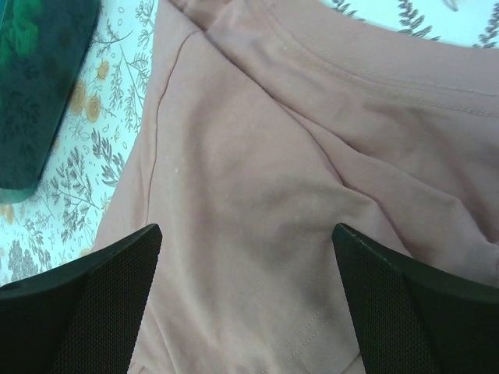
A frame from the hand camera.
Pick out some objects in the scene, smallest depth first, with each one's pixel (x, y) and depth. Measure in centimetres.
1. pink cloth: [269, 126], 17.5 cm
2. dark green object: [44, 44], 30.7 cm

